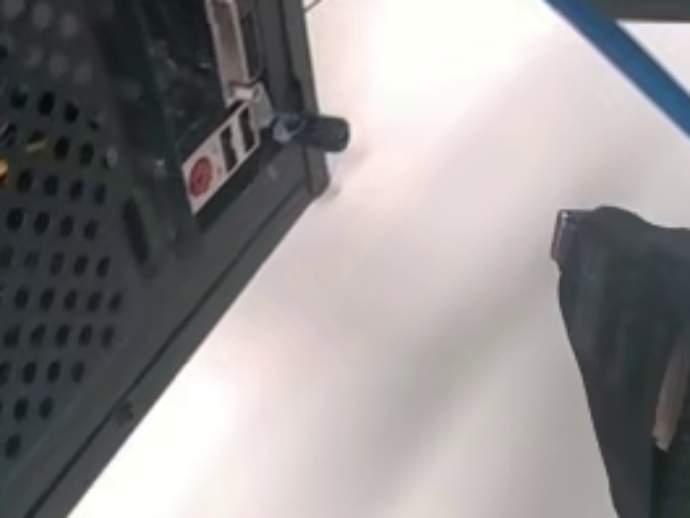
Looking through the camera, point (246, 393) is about 0.249 m away.
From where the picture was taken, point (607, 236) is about 0.098 m away.
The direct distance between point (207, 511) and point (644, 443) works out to 0.152 m.
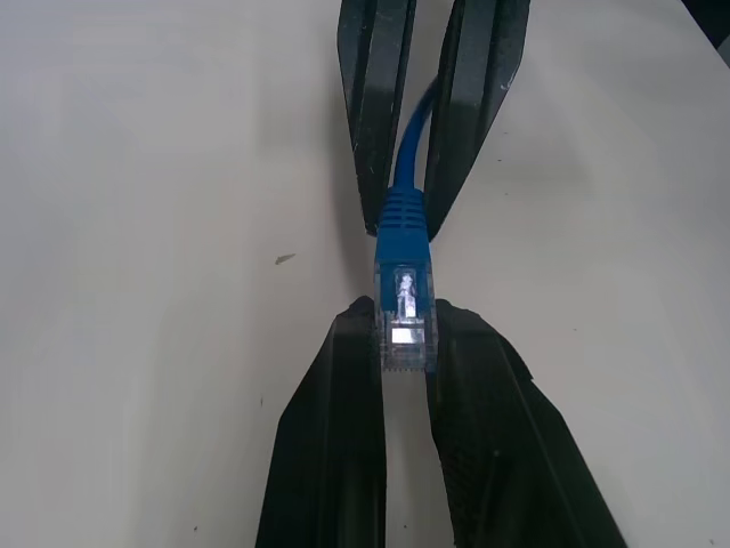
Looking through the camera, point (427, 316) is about 0.085 m away.
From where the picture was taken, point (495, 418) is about 0.063 m away.
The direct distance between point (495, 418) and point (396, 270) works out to 0.035 m.
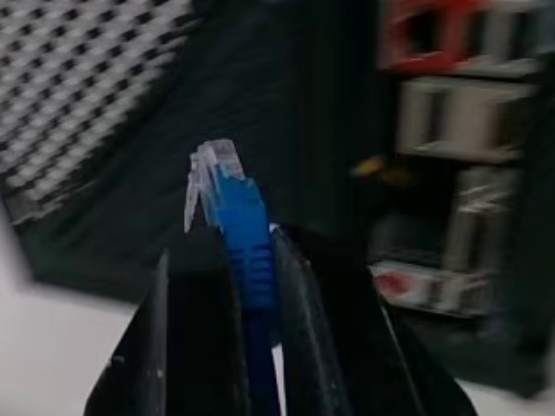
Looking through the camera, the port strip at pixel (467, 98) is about 0.171 m away.
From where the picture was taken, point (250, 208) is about 0.099 m away.
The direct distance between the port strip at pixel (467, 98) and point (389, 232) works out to 0.049 m.
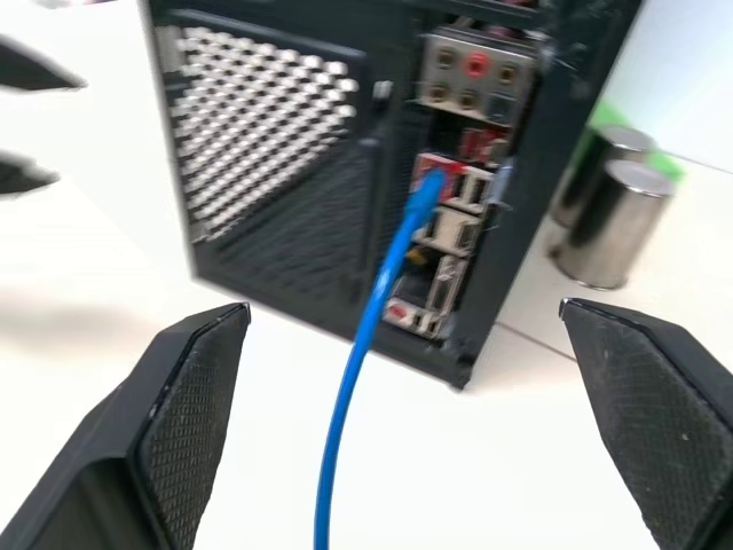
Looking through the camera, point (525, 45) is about 0.157 m away.
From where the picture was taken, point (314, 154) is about 0.212 m away.
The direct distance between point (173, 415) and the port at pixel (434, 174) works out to 0.155 m.
